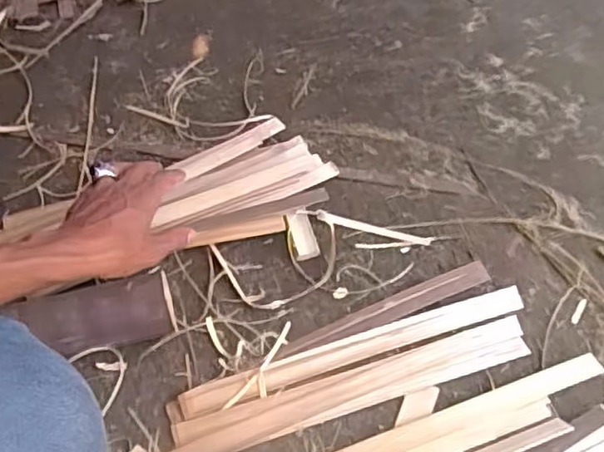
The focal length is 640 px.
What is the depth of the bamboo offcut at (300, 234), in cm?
69.4
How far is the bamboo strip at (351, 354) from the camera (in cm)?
62.0
